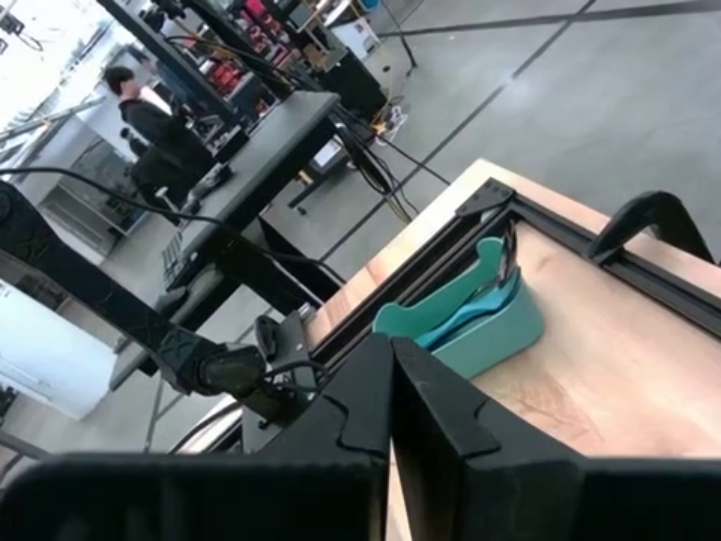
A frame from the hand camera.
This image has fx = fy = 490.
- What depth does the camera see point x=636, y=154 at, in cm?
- About 180 cm from the camera.
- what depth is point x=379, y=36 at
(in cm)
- It's about 473 cm away.
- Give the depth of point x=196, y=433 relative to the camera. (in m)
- About 0.75 m from the camera.
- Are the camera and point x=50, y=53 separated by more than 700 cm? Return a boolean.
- false
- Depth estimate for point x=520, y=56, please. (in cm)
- About 297 cm from the camera.
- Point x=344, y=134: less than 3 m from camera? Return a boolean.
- true
